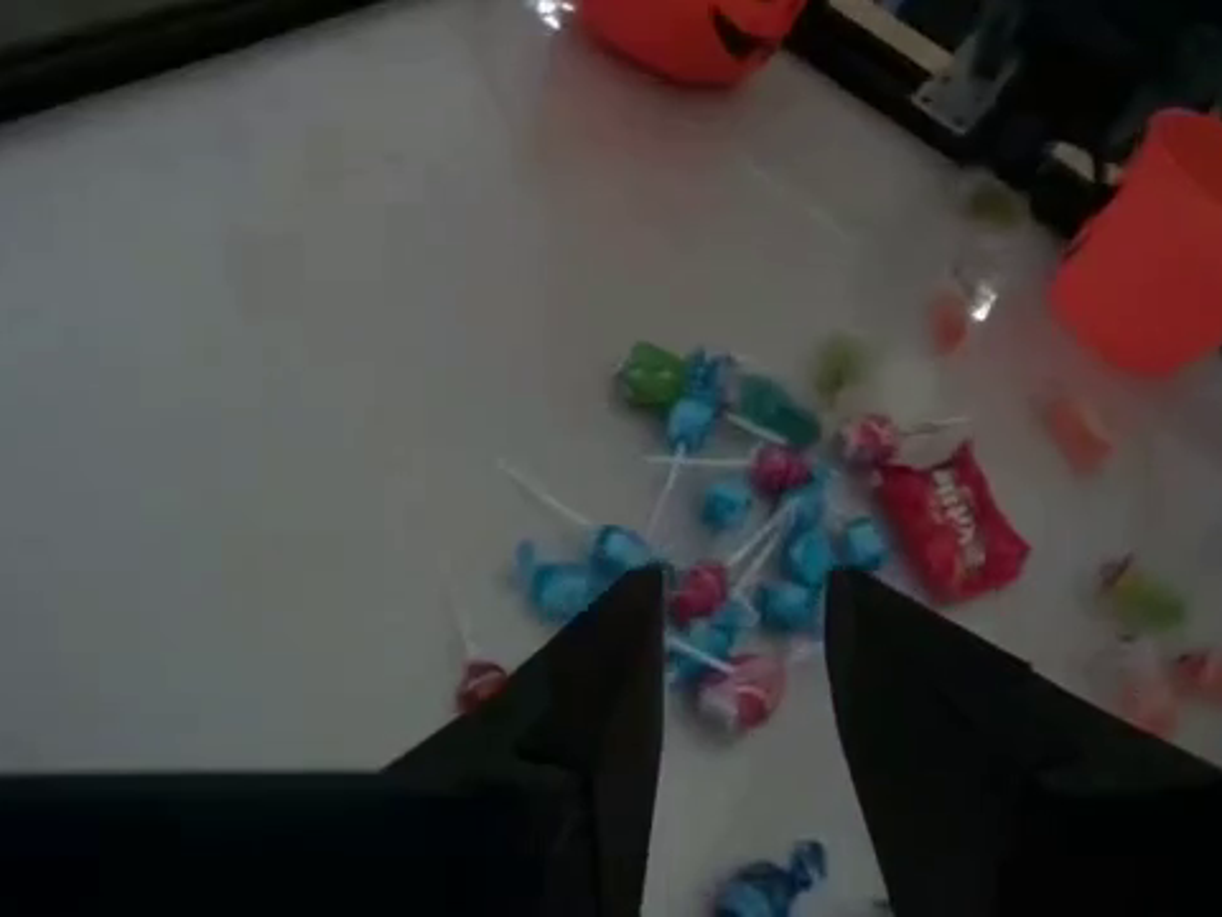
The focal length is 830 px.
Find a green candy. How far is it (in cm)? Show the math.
Pixel: (650, 378)
Endpoints: (621, 367), (680, 390)
Size in the image = √((680 - 621)² + (390 - 367)²) = 63 px
Actual size ≈ 2.8 cm
Distance from the camera = focal length × actual size / size in the image = 830 × 2.8 / 63 = 36.9 cm
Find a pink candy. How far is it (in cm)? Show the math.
Pixel: (739, 696)
Endpoints: (713, 722), (776, 659)
Size in the image = √((776 - 713)² + (722 - 659)²) = 89 px
Actual size ≈ 3.4 cm
Distance from the camera = focal length × actual size / size in the image = 830 × 3.4 / 89 = 31.7 cm
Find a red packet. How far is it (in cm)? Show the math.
Pixel: (966, 548)
Endpoints: (920, 470), (988, 589)
Size in the image = √((988 - 920)² + (589 - 470)²) = 137 px
Actual size ≈ 6.4 cm
Distance from the camera = focal length × actual size / size in the image = 830 × 6.4 / 137 = 38.8 cm
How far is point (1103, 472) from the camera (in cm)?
47.3
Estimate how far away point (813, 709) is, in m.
0.32
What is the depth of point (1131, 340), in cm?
52.7
